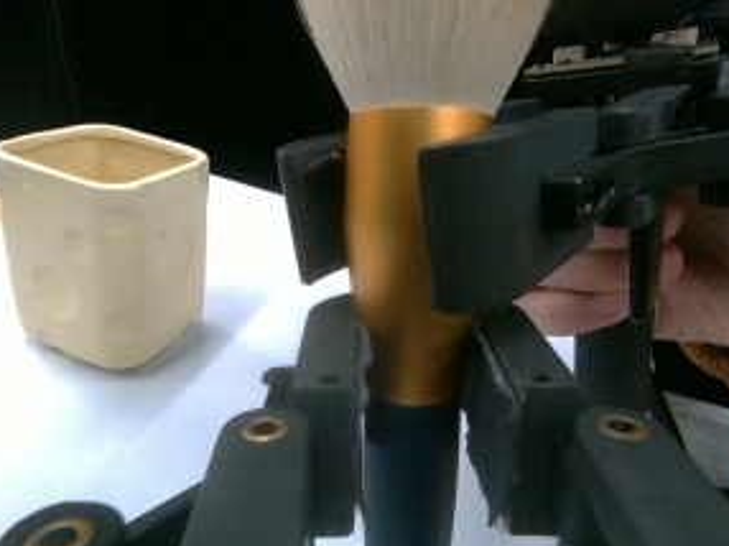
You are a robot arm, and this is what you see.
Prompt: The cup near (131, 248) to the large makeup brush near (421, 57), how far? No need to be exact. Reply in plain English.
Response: That's roughly 8 inches.

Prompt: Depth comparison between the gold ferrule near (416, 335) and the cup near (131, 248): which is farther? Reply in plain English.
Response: The farther one is the cup.

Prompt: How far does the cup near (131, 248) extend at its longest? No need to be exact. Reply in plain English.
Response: I'd guess 5 inches.

